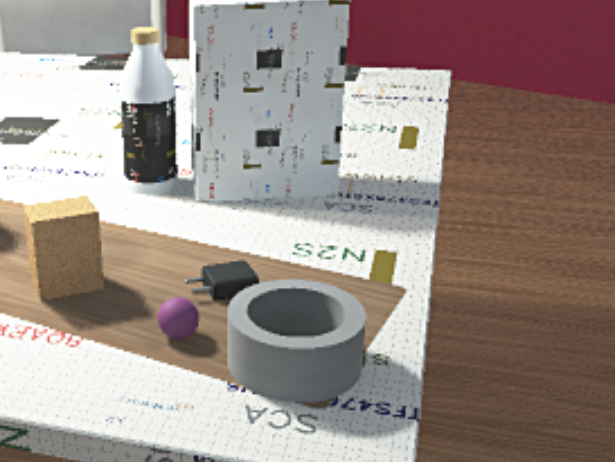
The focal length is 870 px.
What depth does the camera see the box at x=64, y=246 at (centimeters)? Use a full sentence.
Measured from the camera, the box at x=64, y=246 is 76.2 centimeters away.
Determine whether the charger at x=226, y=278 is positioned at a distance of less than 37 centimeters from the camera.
no
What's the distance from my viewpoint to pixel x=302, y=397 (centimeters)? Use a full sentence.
As far as I can tell, pixel x=302, y=397 is 65.6 centimeters from the camera.
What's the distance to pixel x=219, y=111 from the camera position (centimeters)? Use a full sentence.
In this image, the depth of pixel x=219, y=111 is roughly 95.1 centimeters.
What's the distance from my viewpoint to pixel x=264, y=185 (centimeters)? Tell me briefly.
The camera depth at pixel x=264, y=185 is 100.0 centimeters.
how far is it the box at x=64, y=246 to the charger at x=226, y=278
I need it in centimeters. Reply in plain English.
Straight-line distance, the box at x=64, y=246 to the charger at x=226, y=278: 15.0 centimeters.
